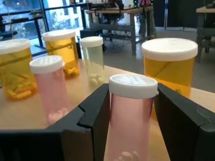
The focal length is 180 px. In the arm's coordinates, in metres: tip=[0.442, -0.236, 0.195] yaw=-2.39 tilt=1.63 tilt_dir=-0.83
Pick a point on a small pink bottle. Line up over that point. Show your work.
Small pink bottle: pixel (131, 118)
Where the gripper would land: (139, 158)
Error right in the image ≈ -0.004 m
Error up in the image ≈ -0.021 m (as if seen from straight overhead; perspective puts the point's pixel above the landing spot)
Image right, in the arm's axes = (cos(yaw), sin(yaw)) = (cos(-2.39), sin(-2.39)) = (-0.731, -0.683)
Image up, in the arm's axes = (-sin(yaw), cos(yaw)) = (0.683, -0.731)
Move = error right · image right + error up · image up = -0.004 · (-0.731, -0.683) + (-0.021) · (0.683, -0.731) = (-0.011, 0.018) m
New position = tip + move = (0.442, -0.236) + (-0.011, 0.018) = (0.431, -0.218) m
Length of the move = √((-0.011)² + 0.018²) = 0.021 m
Lined up before moving (within 0.02 m)? 0.021 ≥ 0.02, so no
